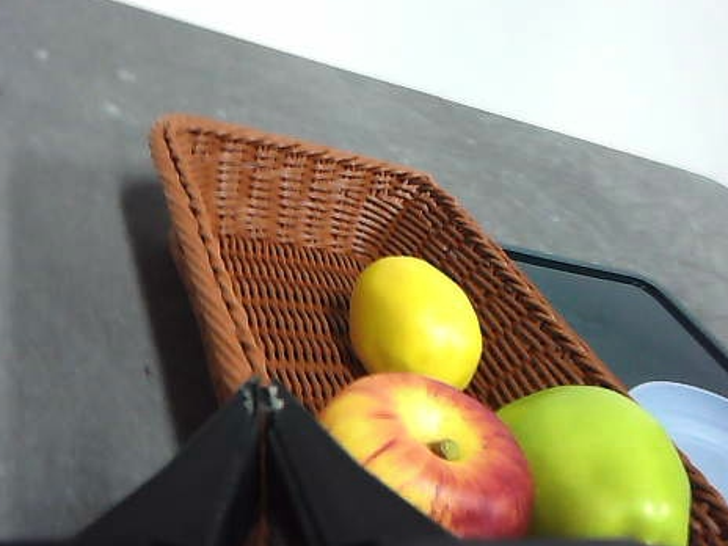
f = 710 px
<question>If a tool must reach the green fruit near (598, 466) from the side not facing the red apple, is that left or right, from the camera's view?</question>
<answer>right</answer>
<question>If the robot turned its wrist camera as little as possible so that the green fruit near (598, 466) ended up dead centre, would it turn left or right?</question>
<answer>right</answer>
